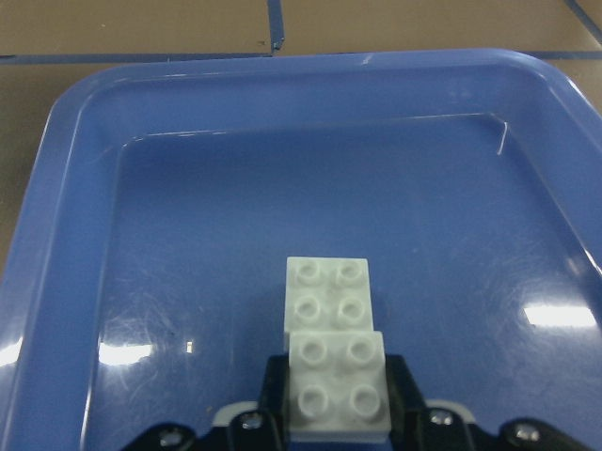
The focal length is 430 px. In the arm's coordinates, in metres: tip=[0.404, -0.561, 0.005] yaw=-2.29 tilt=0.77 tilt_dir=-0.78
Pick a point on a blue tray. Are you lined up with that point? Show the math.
Blue tray: pixel (234, 188)
Going straight down, the gripper lands at: (336, 385)
Offset right in the image: about -0.045 m
Offset up in the image: about 0.097 m
Image right, in the arm's axes = (cos(yaw), sin(yaw)) = (cos(-2.29), sin(-2.29)) = (-0.659, -0.752)
Image up, in the arm's axes = (-sin(yaw), cos(yaw)) = (0.752, -0.659)
Move = offset right * image right + offset up * image up = -0.045 * (-0.659, -0.752) + 0.097 * (0.752, -0.659) = (0.103, -0.030) m
Goal = tip + move = (0.404, -0.561) + (0.103, -0.030) = (0.507, -0.591) m
Distance to move = sqrt(0.103^2 + (-0.030)^2) = 0.107 m
Lined up (within 0.02 m)? 0.107 >= 0.02, so no
